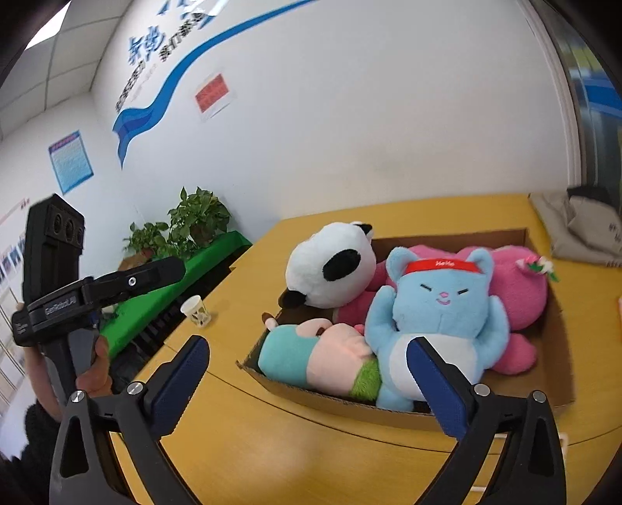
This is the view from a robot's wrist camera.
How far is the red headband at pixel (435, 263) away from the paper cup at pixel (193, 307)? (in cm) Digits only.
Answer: 55
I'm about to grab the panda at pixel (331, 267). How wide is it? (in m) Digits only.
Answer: 0.13
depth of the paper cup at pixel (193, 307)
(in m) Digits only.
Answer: 0.55
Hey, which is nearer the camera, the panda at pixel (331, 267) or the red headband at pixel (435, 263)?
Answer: red headband
